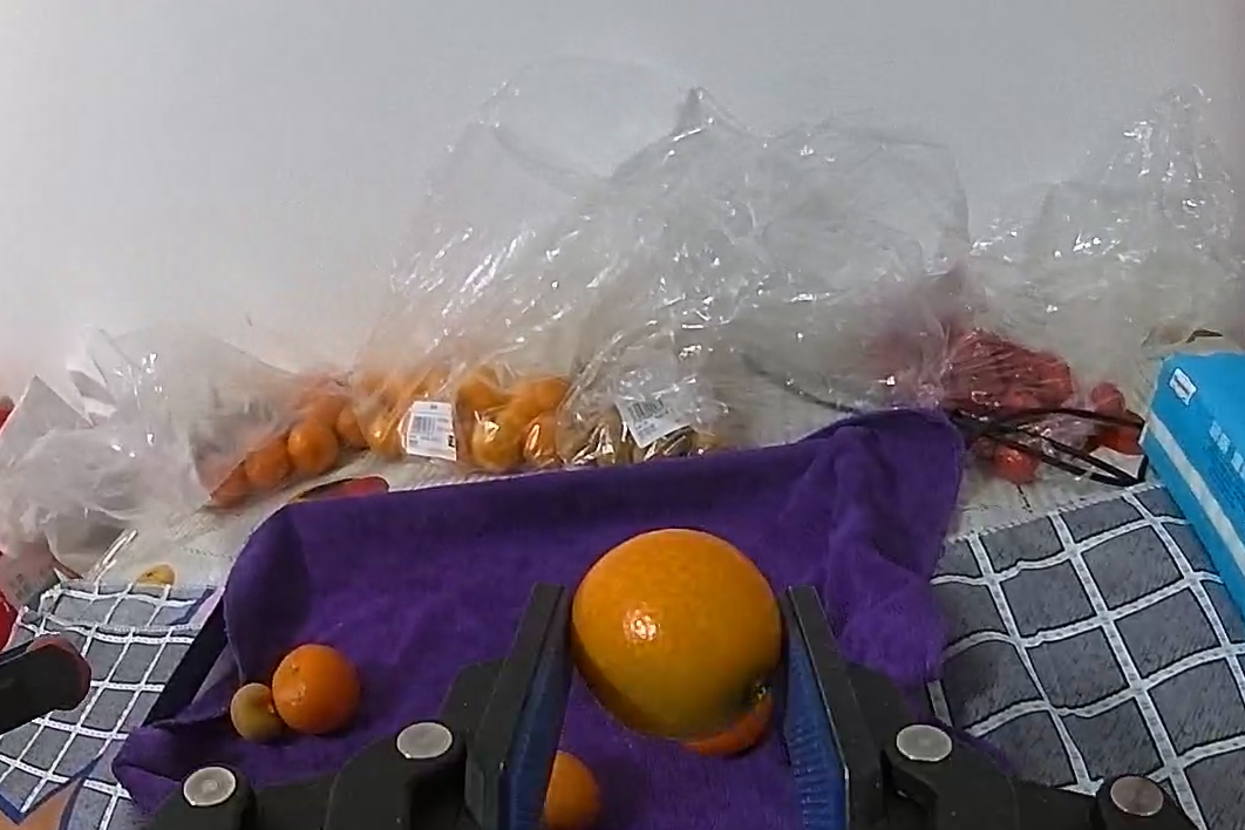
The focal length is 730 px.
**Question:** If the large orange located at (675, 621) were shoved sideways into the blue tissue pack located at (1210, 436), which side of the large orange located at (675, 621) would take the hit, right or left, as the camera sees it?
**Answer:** right

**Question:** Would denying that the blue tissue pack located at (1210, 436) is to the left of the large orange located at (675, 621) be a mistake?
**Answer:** no

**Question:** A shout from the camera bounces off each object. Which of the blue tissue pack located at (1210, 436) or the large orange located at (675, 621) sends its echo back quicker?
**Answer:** the large orange

